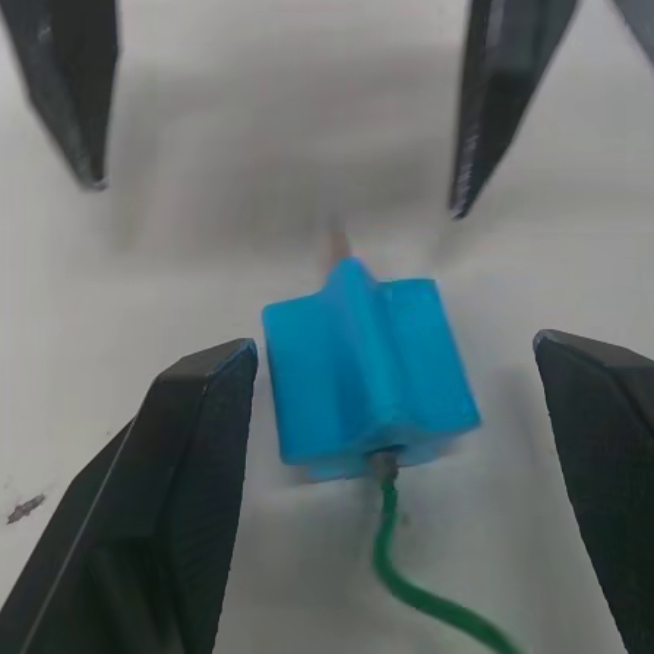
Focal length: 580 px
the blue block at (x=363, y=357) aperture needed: 3 cm
